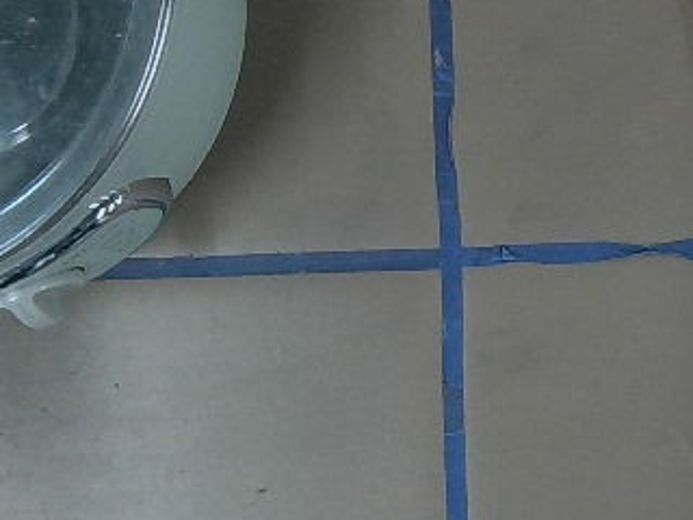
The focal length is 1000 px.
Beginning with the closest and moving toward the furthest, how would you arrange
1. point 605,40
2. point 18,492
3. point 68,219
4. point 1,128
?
point 68,219
point 1,128
point 605,40
point 18,492

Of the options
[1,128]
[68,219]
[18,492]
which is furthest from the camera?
[18,492]

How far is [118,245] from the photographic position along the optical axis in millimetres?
401

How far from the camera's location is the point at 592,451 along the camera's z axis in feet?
1.542

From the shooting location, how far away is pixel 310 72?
0.467 meters

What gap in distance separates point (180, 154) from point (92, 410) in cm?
15.7

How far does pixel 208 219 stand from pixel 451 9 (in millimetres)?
150

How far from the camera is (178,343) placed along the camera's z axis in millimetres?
483

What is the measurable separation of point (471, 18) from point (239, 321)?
7.03 inches

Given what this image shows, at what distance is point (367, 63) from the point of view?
0.464 meters

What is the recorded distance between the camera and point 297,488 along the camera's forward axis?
1.587ft

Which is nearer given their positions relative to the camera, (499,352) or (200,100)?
(200,100)

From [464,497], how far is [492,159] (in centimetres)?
16.2

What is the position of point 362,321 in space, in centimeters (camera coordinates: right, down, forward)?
(0.8, 2.9, 47.4)

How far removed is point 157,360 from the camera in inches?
19.07

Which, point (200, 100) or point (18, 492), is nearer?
point (200, 100)

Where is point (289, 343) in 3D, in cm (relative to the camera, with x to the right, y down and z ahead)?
(-2.7, 4.0, 47.8)

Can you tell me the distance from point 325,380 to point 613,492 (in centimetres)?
14.7

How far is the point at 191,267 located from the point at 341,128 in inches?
3.79

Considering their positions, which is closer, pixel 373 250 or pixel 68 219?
pixel 68 219

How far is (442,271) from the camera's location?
1.539 feet

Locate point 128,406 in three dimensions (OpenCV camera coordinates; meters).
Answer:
(-0.104, 0.070, 0.487)

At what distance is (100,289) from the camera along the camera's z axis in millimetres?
484
